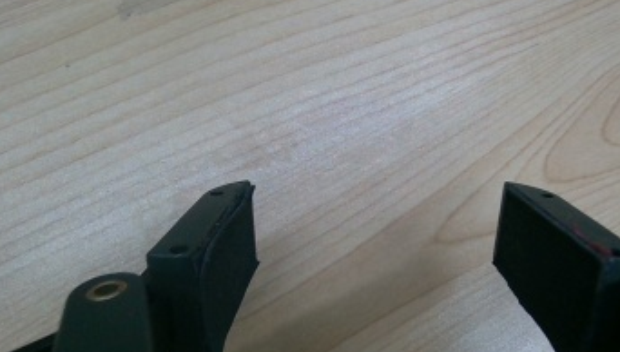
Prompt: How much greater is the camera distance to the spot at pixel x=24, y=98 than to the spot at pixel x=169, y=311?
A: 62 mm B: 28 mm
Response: A

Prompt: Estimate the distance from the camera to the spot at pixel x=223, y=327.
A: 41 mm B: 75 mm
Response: B

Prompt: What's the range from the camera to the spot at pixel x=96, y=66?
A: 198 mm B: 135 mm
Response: B

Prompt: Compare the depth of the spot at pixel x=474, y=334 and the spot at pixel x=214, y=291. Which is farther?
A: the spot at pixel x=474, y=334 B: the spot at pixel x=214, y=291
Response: A

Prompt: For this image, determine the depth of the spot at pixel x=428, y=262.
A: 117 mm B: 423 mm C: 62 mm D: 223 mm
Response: A

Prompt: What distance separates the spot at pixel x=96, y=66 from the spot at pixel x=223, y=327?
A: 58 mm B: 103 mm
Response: B

